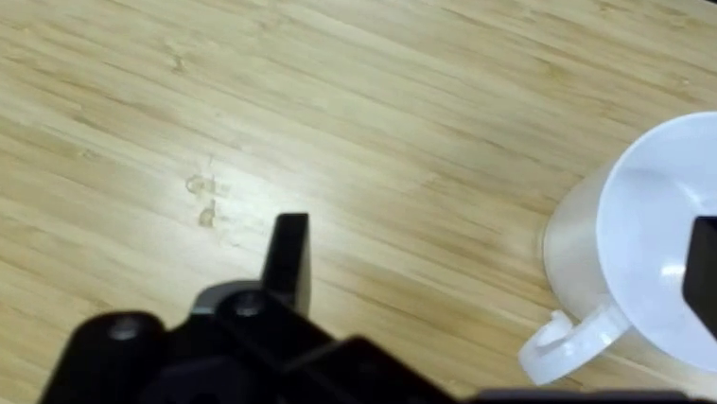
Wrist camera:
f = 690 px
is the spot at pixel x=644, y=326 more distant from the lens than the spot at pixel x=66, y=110 no
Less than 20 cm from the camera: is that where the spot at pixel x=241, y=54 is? no
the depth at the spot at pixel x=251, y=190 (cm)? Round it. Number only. 29
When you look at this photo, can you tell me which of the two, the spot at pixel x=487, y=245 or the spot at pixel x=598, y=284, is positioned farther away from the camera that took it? spot at pixel x=487, y=245
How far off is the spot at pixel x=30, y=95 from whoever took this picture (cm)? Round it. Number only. 30
